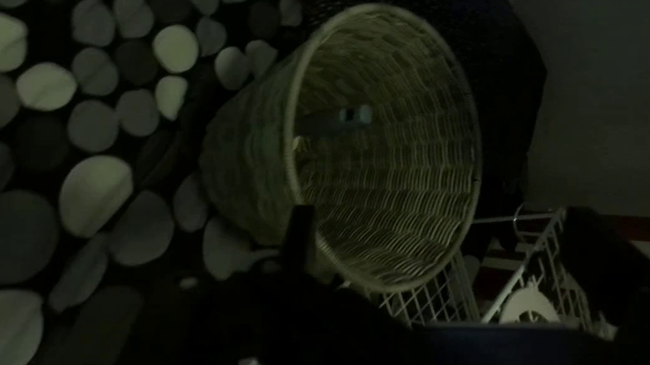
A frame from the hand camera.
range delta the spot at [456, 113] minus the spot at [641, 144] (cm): -60.1
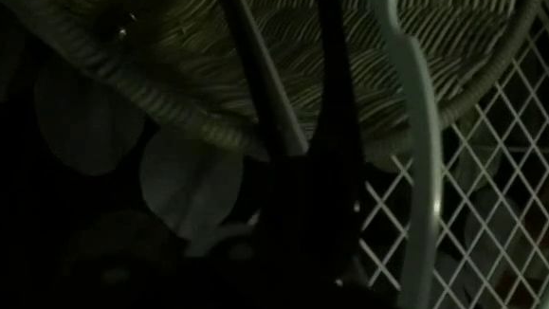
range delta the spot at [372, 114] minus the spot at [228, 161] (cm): -24.4
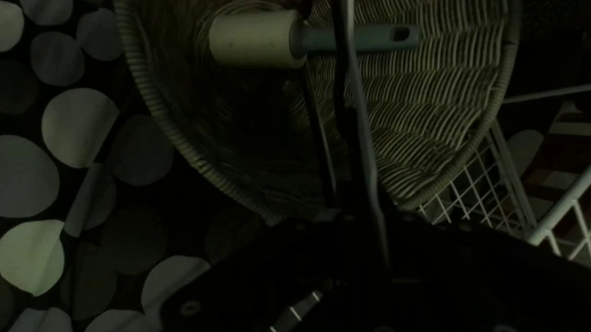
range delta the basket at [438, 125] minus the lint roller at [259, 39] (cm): -8.1
